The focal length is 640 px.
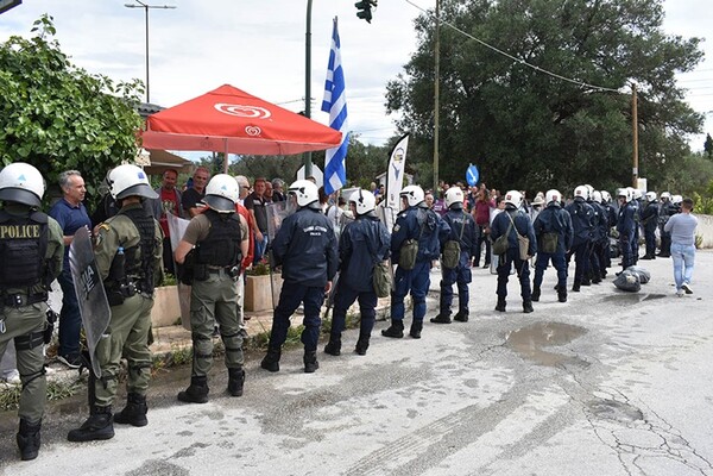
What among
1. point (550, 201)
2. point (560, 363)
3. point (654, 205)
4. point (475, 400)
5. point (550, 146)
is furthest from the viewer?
point (550, 146)

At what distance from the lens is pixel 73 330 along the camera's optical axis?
19.8 feet

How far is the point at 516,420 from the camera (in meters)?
5.16

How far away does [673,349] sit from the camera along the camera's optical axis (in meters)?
7.68

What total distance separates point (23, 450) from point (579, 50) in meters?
30.3

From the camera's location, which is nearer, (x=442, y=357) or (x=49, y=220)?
(x=49, y=220)

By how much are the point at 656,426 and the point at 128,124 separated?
5636 mm

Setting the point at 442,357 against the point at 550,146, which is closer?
the point at 442,357

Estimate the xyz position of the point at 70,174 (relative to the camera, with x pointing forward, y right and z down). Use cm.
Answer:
(573, -256, -57)

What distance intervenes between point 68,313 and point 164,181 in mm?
2862

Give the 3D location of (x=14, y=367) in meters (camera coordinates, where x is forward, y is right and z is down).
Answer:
(5.65, -3.01, 1.14)

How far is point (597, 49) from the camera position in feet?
97.5

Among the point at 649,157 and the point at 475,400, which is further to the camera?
the point at 649,157

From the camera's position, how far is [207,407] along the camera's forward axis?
5398mm

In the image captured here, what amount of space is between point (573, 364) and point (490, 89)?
24.0 m

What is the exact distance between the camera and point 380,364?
6.83m

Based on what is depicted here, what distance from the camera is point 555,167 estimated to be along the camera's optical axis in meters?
30.1

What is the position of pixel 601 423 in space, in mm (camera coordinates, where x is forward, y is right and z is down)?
(5117, 1962, 1477)

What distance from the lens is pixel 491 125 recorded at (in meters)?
30.6

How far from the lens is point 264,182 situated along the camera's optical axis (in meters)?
9.52

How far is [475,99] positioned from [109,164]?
2641cm

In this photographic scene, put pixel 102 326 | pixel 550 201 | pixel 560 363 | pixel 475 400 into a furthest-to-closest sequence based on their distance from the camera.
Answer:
1. pixel 550 201
2. pixel 560 363
3. pixel 475 400
4. pixel 102 326

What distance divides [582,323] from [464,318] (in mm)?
1714
